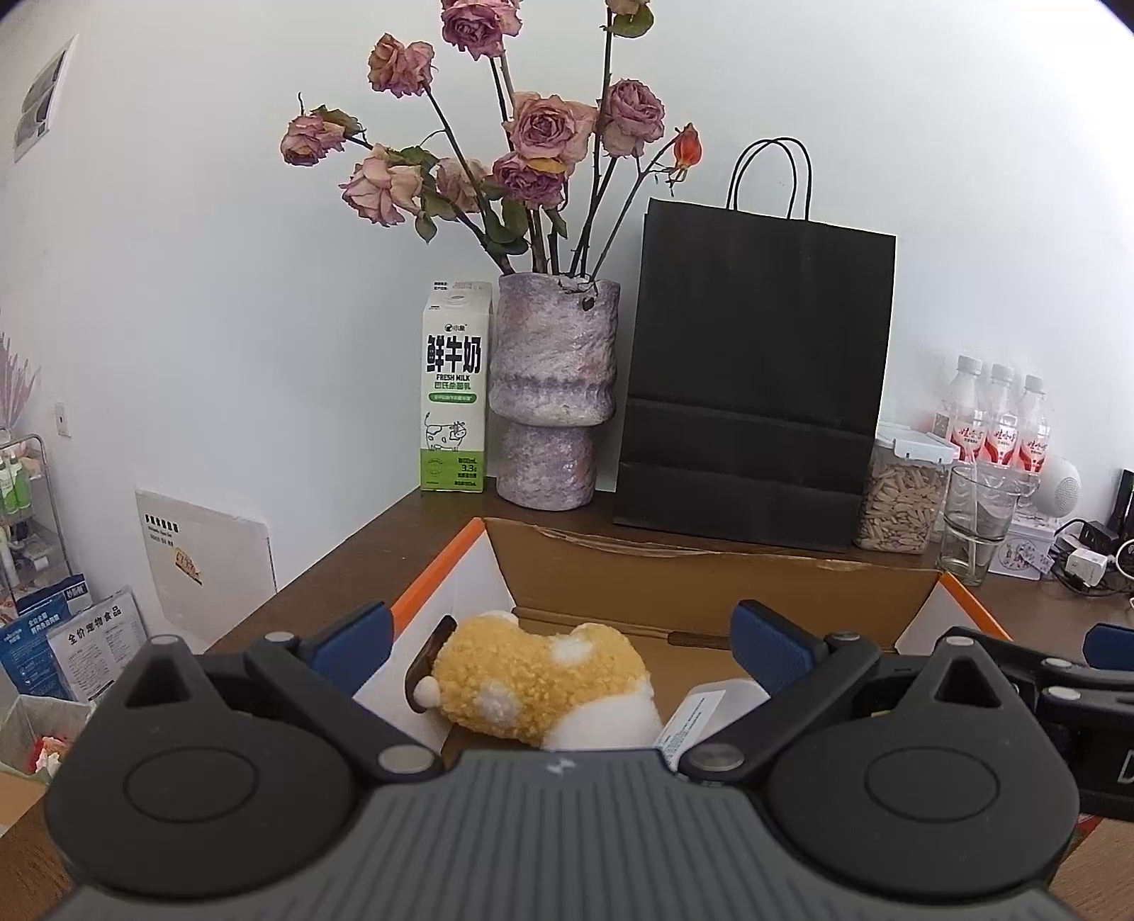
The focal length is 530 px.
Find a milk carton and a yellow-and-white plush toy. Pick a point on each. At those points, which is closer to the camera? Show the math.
Milk carton: at (454, 321), depth: about 54.1 cm
Yellow-and-white plush toy: at (573, 692), depth: about 21.9 cm
Depths: 21.9 < 54.1
Closer to the camera: yellow-and-white plush toy
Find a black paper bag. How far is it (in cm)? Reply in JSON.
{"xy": [762, 331], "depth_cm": 47.0}
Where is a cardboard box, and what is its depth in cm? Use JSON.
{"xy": [671, 599], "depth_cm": 34.0}
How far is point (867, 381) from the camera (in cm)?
44.6
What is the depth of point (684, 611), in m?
0.341
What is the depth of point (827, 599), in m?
0.320
